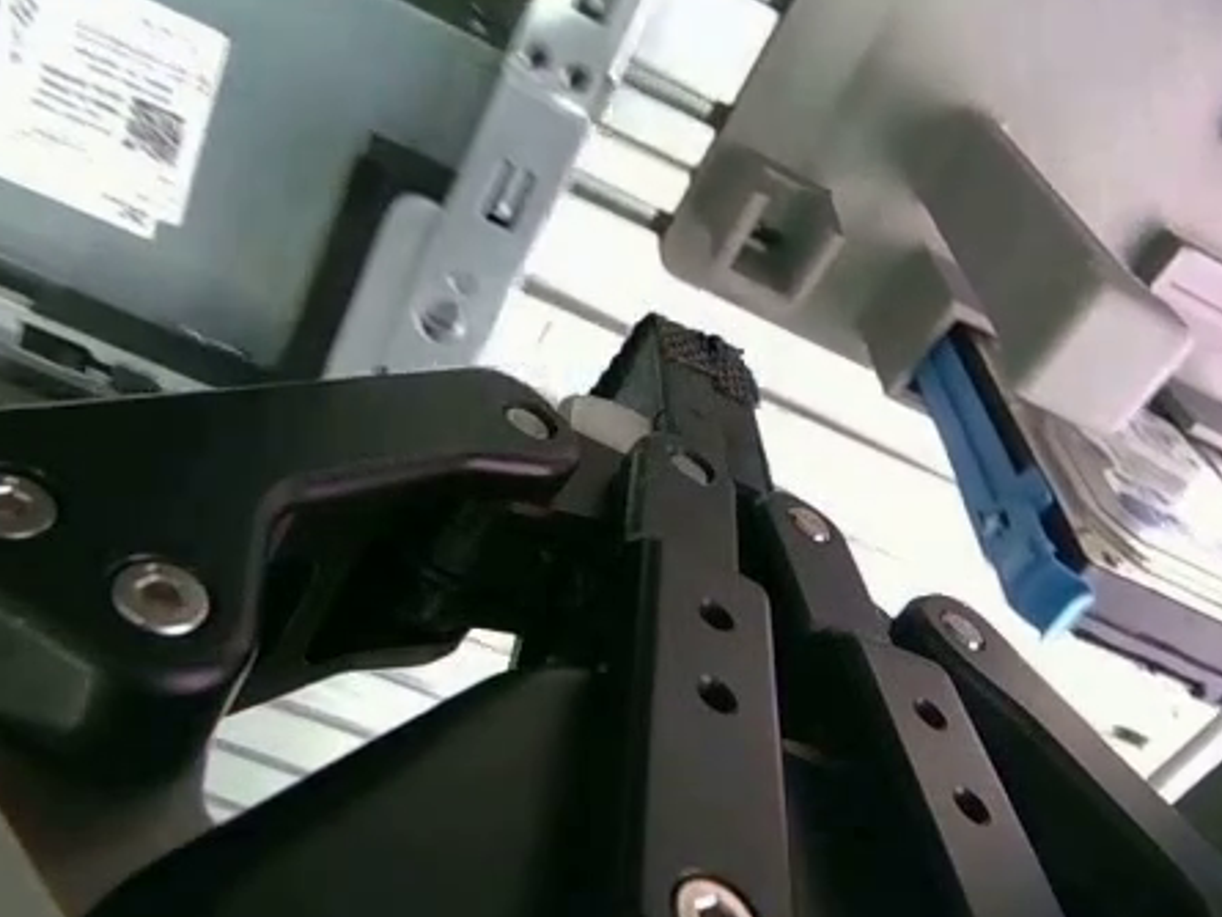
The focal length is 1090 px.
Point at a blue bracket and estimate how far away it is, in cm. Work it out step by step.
Location: (1006, 495)
Opposite edges: (965, 502), (1039, 471)
Span in pixels = sqrt((1039 - 965)**2 + (502 - 471)**2) = 80 px
Physical span ~ 2.1 cm
Depth = focal length * physical span / span in pixels = 1090 * 2.1 / 80 = 28.6 cm
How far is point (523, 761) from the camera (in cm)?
8.2
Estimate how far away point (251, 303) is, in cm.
21.1
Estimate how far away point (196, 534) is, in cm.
8.0
